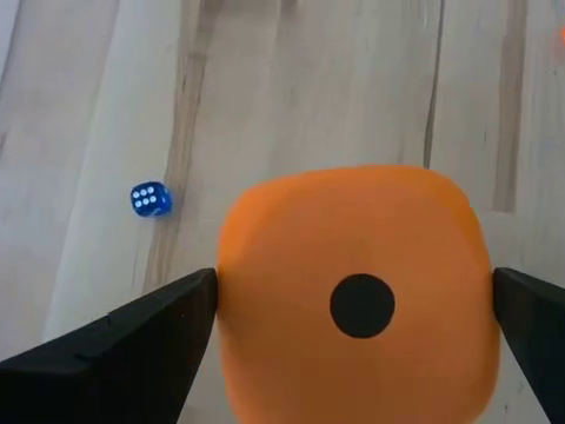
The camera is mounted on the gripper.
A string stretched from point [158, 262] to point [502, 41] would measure 20.8 centimetres.
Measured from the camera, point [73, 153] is 20.7 centimetres away.
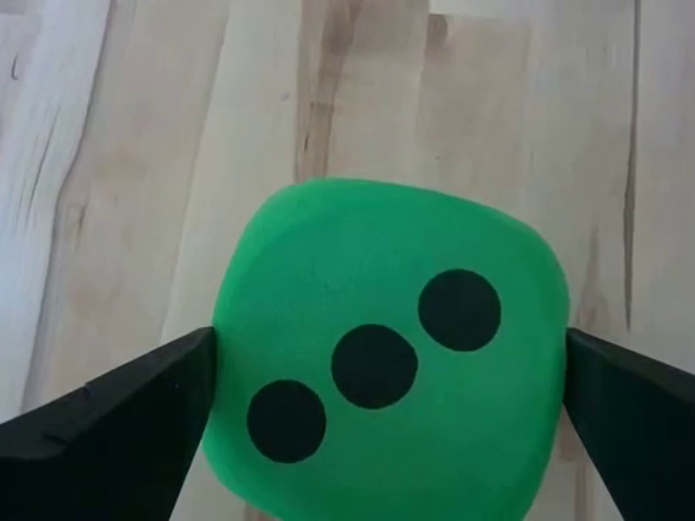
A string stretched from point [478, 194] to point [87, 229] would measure 14.7 centimetres.
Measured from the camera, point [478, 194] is 17.1 centimetres away.
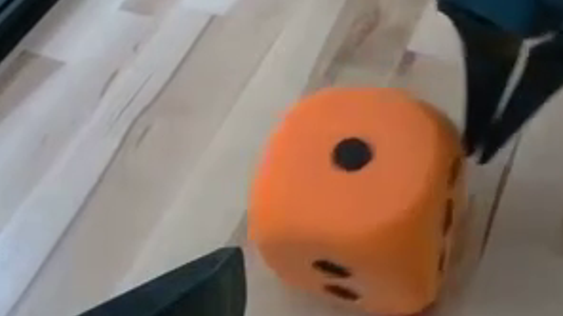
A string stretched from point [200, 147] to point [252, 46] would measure 8.3 centimetres.
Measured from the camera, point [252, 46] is 42.4 centimetres away.
